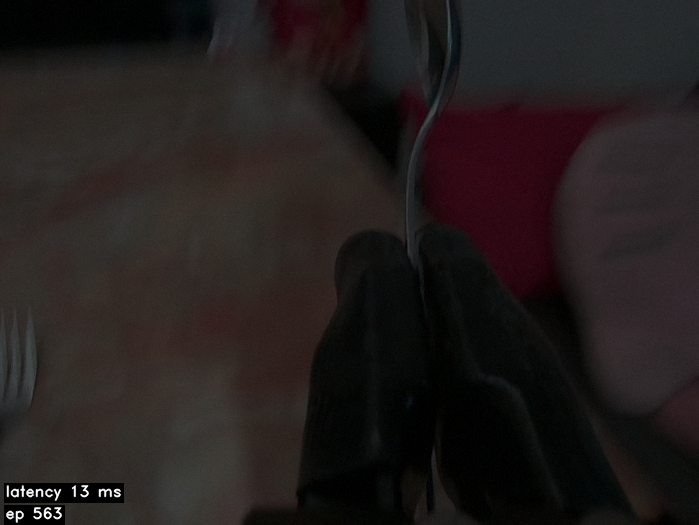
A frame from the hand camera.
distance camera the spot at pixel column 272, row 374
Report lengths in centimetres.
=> 23.9
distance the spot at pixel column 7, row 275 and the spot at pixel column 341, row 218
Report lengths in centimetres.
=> 24.5
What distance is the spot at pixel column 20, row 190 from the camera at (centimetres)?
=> 39.2
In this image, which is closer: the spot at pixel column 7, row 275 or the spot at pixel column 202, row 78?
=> spot at pixel column 7, row 275
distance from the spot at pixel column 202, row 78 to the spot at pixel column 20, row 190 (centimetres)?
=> 45.8
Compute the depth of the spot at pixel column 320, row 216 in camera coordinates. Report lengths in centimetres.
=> 37.4
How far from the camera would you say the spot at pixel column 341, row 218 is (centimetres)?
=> 37.3
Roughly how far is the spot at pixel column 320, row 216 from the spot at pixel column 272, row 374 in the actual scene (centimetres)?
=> 16.9
